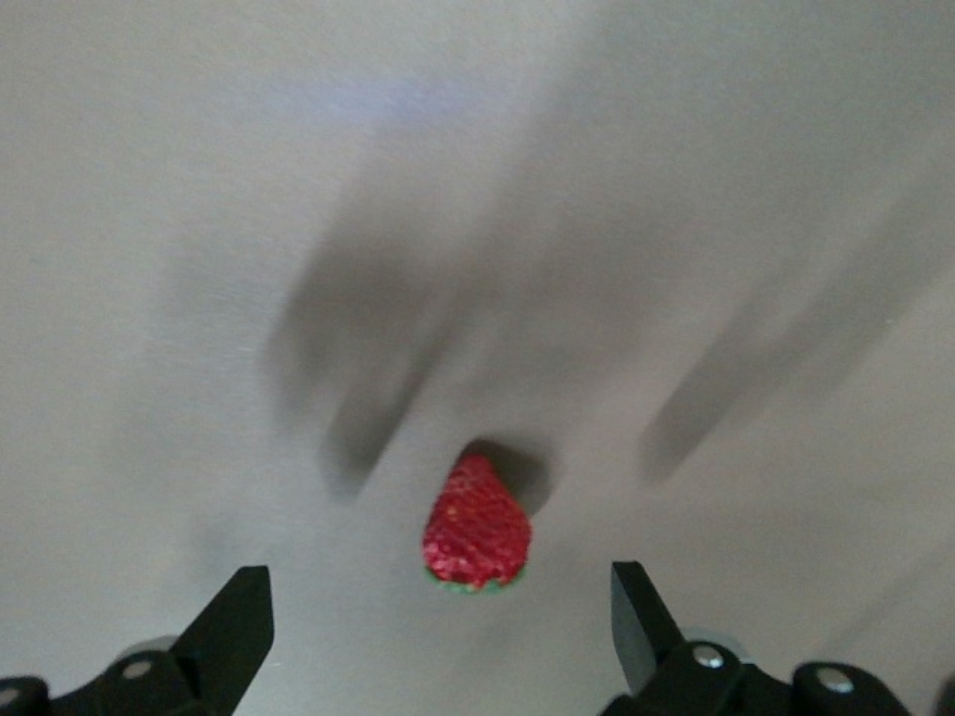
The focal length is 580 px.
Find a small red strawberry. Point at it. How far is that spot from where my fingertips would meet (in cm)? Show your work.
Where the fingertips would meet: pixel (443, 570), depth ≈ 16.4 cm
Small red strawberry: pixel (475, 540), depth ≈ 14.7 cm
Forward = object depth − fingertip depth = 14.7 − 16.4 = -1.7 cm
Right of the fingertips ≈ 0.9 cm
Down from the fingertips ≈ -1.4 cm
Total distance = √(forward² + right² + down²) = √((-1.7)² + 0.9² + (-1.4)²) = 2.4 cm
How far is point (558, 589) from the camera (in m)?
0.192
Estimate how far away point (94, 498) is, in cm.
17.0
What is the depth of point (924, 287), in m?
0.150
